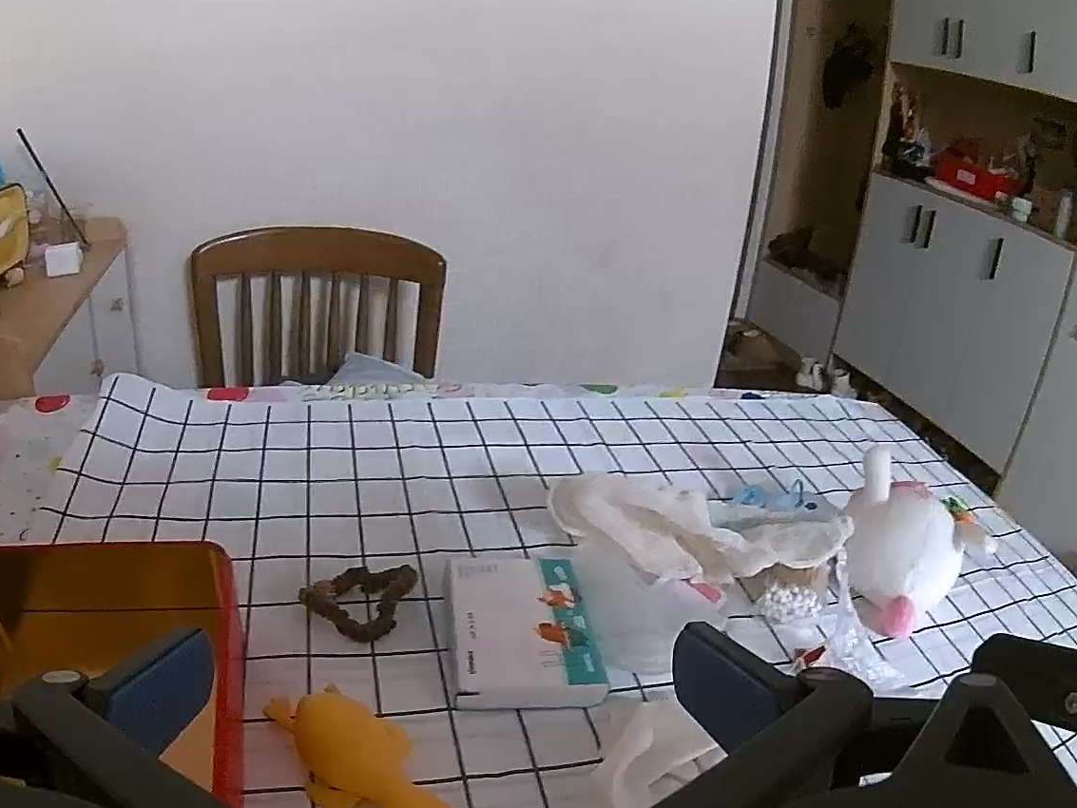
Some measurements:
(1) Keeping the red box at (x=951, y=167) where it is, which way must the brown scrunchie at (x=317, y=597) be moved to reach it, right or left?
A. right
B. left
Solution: A
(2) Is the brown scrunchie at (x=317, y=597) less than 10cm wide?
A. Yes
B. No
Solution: A
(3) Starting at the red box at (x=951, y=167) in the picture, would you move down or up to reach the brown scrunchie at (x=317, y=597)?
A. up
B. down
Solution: B
